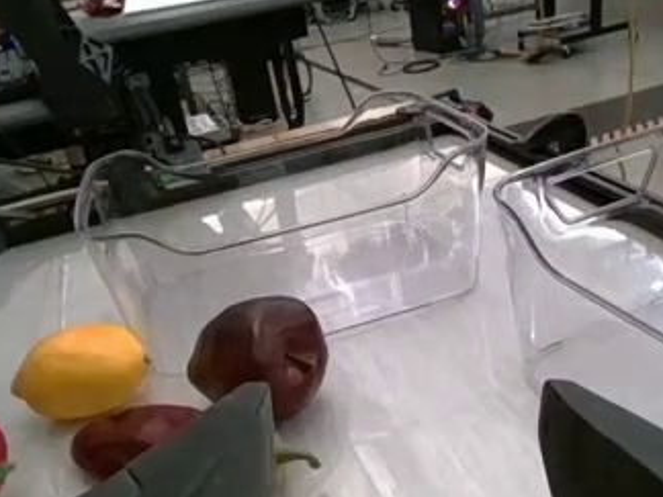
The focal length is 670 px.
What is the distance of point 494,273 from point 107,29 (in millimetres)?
717

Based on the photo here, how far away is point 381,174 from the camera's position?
69.0 cm

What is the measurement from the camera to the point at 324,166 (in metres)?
0.732

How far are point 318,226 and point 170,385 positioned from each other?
0.457 feet

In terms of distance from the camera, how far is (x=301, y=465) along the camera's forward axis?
13.70 inches

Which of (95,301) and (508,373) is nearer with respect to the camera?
(508,373)

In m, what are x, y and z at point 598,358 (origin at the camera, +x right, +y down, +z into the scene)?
(0.154, 0.064, 0.380)

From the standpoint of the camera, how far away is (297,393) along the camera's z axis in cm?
35.5

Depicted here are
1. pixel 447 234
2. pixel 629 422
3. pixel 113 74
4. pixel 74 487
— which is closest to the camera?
pixel 629 422

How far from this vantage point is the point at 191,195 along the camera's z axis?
710mm

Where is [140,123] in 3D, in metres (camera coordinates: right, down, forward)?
(-0.196, -0.127, 0.699)

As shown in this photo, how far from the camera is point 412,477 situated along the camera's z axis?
12.78 inches

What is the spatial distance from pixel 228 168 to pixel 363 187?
0.157m

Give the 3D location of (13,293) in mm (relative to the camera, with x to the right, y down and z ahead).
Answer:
(-273, 39, 575)

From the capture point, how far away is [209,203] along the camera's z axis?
702 mm

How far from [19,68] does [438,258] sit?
0.869m

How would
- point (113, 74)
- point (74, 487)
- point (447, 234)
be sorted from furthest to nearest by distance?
point (113, 74)
point (447, 234)
point (74, 487)

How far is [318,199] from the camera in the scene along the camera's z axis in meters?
0.660

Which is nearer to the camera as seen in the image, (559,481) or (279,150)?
(559,481)

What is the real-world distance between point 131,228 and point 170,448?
0.616 m

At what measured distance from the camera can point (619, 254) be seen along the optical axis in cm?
47.6

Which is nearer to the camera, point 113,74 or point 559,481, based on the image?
point 559,481

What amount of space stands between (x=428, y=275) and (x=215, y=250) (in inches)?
5.87
